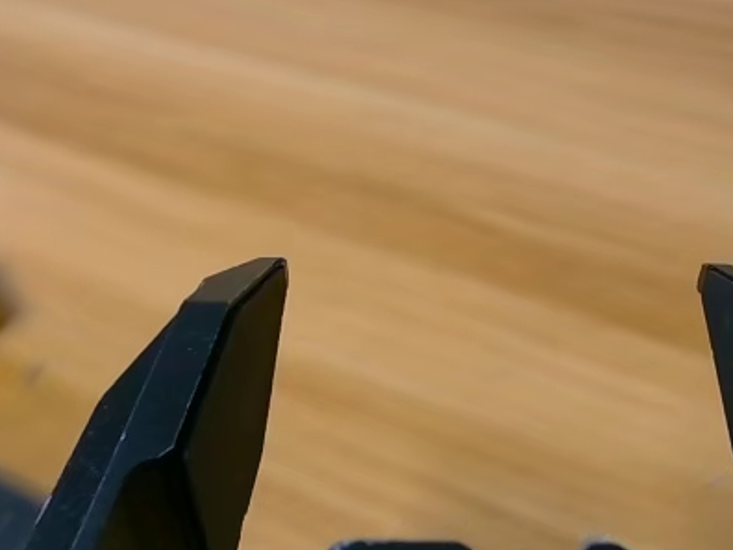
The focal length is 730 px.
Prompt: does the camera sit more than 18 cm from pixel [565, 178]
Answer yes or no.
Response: yes

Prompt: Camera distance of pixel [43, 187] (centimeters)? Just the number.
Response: 38.1

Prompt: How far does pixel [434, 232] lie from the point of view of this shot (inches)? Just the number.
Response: 12.5

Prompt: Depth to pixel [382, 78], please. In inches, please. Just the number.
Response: 15.8

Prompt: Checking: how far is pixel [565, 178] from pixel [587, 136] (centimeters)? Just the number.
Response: 3.3

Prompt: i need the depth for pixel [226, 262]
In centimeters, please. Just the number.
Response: 32.5

